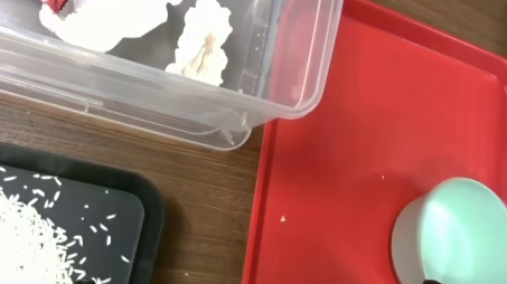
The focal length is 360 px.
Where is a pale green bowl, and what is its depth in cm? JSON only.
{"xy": [457, 242], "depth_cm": 33.0}
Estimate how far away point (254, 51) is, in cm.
29.2
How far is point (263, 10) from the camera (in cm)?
29.9
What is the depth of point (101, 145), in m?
0.250
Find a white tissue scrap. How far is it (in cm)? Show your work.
Position in the image: (113, 11)
Edges: (40, 10), (166, 10)
Size in the image = 166 - 40 = 126 px
True size ≈ 7.8 cm
Distance = focal length × true size / size in the image = 360 × 7.8 / 126 = 22.3 cm
